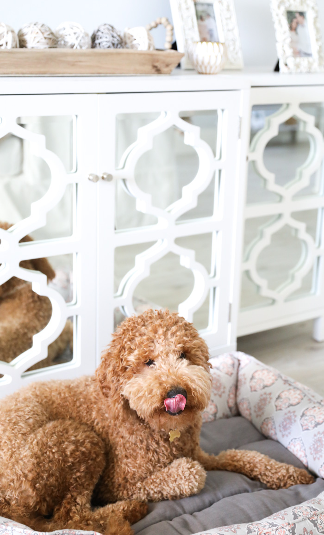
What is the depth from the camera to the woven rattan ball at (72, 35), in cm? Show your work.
Opposite edges: (55, 35), (89, 35)
Real size parallel to the image plane ≈ 8.2 cm
Size in pixels = 89 − 55 = 34 px
Focal length ≈ 550 px
Distance = focal length × real size ÷ size in pixels = 550 × 8.2 ÷ 34 = 132.6 cm
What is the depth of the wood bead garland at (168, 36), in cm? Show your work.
Opposite edges: (147, 24), (171, 48)
Real size parallel to the image plane ≈ 9.9 cm
Size in pixels = √((171 − 147)² + (48 − 24)²) = 34 px
Distance = focal length × real size ÷ size in pixels = 550 × 9.9 ÷ 34 = 160.1 cm
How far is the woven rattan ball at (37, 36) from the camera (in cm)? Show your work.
Opposite edges: (17, 35), (55, 35)
Real size parallel to the image plane ≈ 8.9 cm
Size in pixels = 55 − 17 = 38 px
Distance = focal length × real size ÷ size in pixels = 550 × 8.9 ÷ 38 = 128.8 cm
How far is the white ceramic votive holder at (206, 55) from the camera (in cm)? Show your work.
Opposite edges: (188, 55), (226, 55)
Real size parallel to the image plane ≈ 10.6 cm
Size in pixels = 226 − 188 = 38 px
Distance = focal length × real size ÷ size in pixels = 550 × 10.6 ÷ 38 = 153.4 cm
